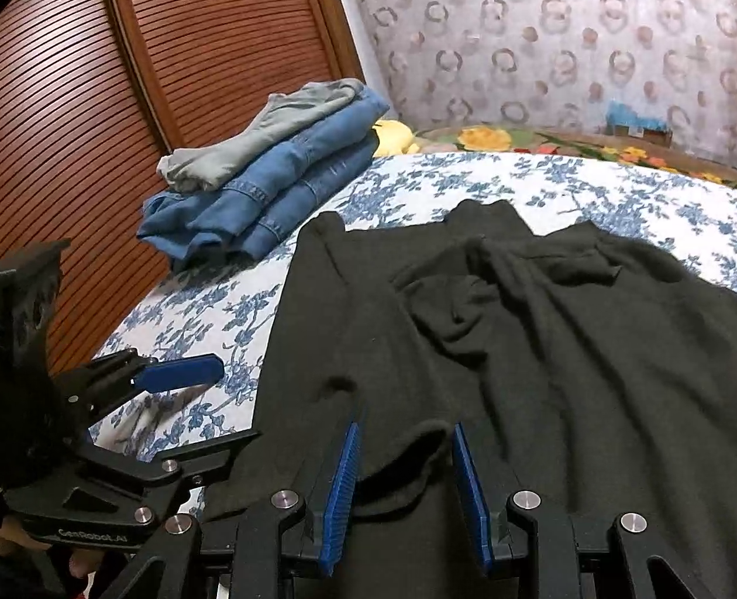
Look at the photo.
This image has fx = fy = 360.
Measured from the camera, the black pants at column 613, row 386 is 12 centimetres away.
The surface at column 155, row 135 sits 71 centimetres from the camera.
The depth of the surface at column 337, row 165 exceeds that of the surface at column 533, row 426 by 25 centimetres.
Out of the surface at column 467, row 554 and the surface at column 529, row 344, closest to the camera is the surface at column 467, row 554.
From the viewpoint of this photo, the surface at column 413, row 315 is 18 centimetres away.
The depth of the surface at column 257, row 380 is 20 centimetres.
